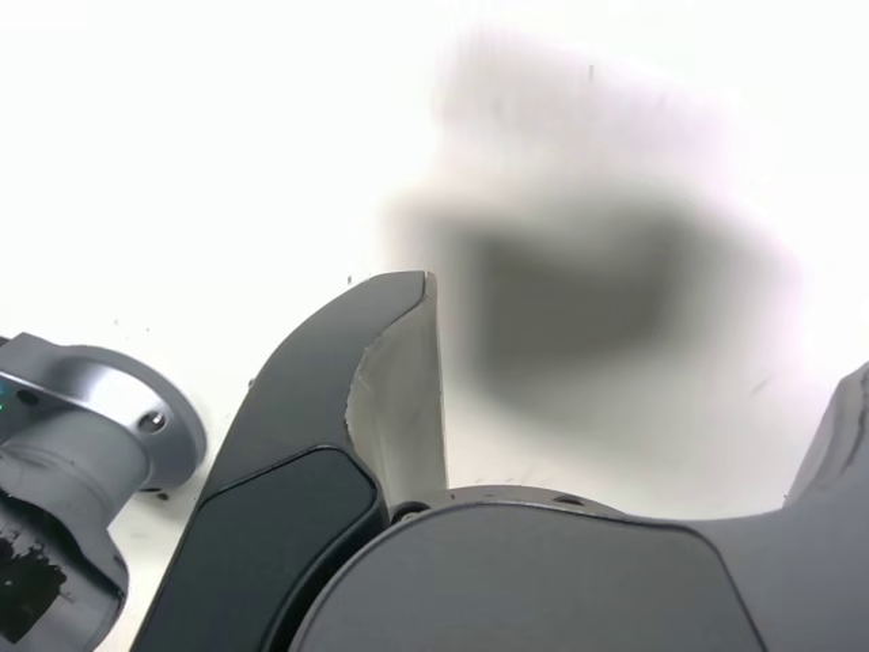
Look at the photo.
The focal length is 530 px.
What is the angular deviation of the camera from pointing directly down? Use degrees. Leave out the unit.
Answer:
34
